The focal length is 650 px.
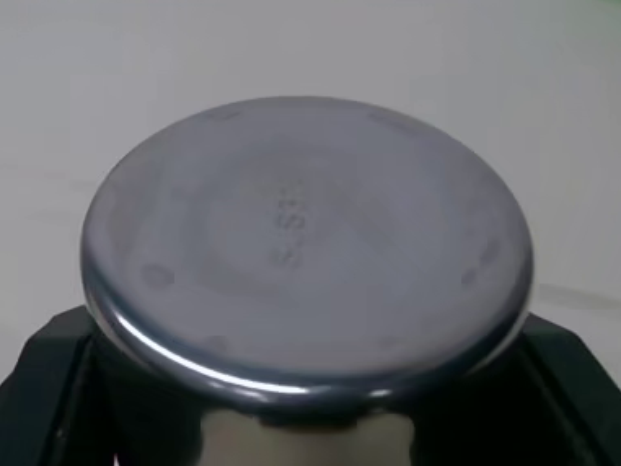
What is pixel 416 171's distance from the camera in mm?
83

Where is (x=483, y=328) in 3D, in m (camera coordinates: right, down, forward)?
(0.017, 0.009, 0.065)

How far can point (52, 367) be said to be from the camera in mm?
68

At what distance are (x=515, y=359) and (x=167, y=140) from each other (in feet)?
0.167

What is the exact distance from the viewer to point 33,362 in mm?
68

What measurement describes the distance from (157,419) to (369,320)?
0.024m

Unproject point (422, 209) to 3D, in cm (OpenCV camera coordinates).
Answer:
(1.3, -0.3, 7.7)

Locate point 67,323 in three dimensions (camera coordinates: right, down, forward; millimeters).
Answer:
(-31, 11, 77)

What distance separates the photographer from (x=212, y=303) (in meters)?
0.064

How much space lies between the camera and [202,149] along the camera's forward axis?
0.083m

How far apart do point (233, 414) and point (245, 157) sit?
3.6 centimetres

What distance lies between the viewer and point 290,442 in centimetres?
6.0

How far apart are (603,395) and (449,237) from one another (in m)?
0.023

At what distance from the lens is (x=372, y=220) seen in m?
0.076

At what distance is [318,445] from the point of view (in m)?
0.060

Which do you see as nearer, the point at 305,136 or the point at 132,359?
the point at 132,359

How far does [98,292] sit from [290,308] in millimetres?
20

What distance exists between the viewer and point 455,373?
6.3 centimetres

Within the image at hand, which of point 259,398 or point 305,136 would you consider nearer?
point 259,398

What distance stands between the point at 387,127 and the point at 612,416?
0.143 ft
